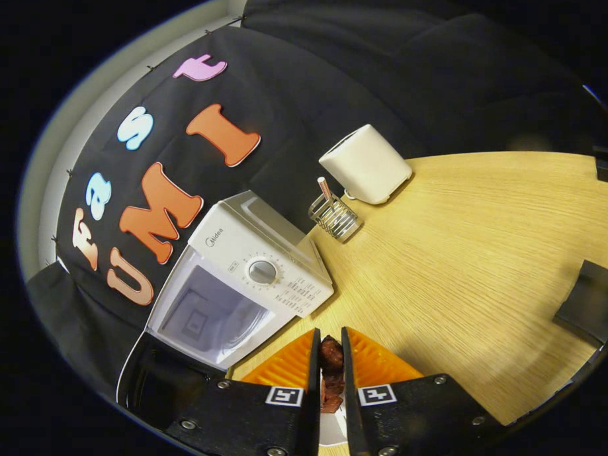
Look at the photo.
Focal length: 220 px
farther-by point (445, 100) vs point (391, 313):
24.0 cm.
point (278, 192) observed depth:
72.0 cm.
front-most of point (162, 270), point (357, 208):
Point (357, 208).
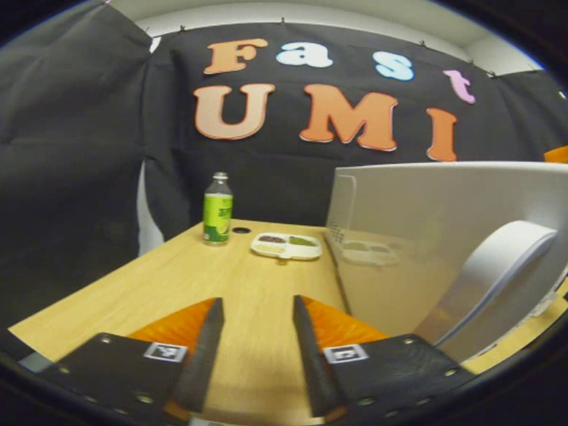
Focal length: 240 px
point (301, 134) observed depth:
85.3 cm.
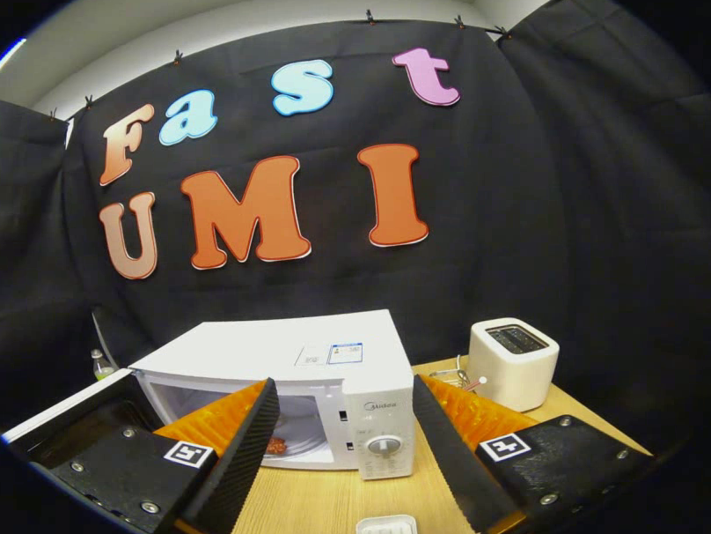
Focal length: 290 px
point (527, 295) observed depth:
72.0 cm.
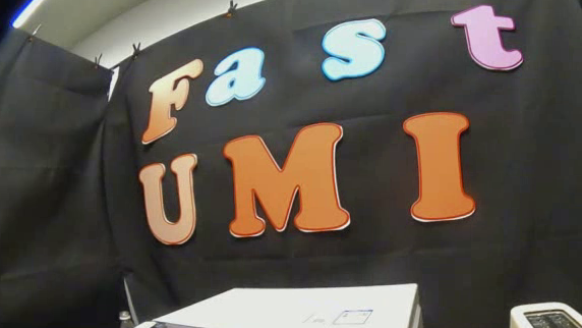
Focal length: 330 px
point (415, 262) observed depth:
68.9 cm.
